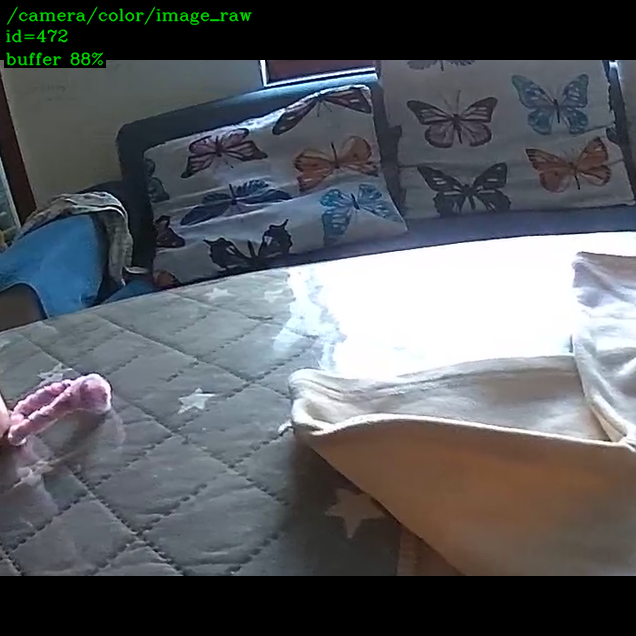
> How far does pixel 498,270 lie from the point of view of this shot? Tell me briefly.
The camera is 0.47 metres from pixel 498,270.
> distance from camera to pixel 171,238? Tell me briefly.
Somewhere near 1.65 metres.
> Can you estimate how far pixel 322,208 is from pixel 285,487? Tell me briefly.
Best guess: 1.36 metres.
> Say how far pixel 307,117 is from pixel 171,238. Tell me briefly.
My estimate is 0.46 metres.
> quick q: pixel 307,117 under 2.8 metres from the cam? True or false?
True.
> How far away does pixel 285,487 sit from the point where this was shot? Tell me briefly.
It's roughly 0.29 metres from the lens.
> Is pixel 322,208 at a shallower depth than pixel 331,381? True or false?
False.
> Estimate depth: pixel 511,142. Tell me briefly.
Looks like 1.63 metres.
